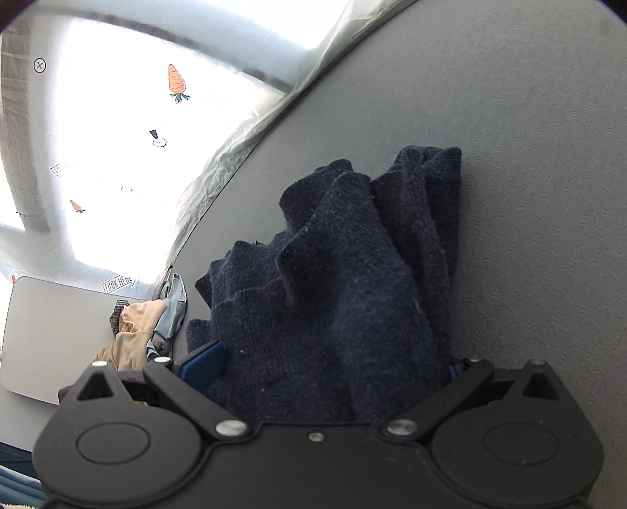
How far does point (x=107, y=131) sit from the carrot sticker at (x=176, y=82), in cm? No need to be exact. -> Just about 18 cm.
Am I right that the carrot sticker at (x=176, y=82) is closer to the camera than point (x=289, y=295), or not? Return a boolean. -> false
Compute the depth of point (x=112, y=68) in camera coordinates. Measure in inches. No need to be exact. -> Maybe 10 in.
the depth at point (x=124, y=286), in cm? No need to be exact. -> Its depth is about 80 cm.
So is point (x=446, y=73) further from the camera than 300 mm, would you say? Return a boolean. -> false
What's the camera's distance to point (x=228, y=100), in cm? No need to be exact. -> Looks like 36 cm.
